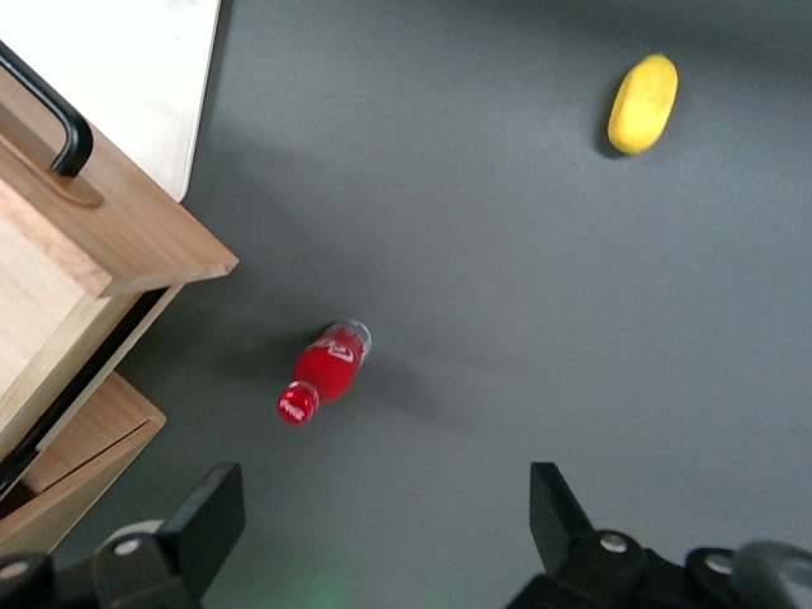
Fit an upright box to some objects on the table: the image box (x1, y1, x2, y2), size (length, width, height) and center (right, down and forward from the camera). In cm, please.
red plastic bottle: [278, 320, 372, 425], [4.6, 4.1, 19.2], [-6.7, 5.0, 45.9] cm

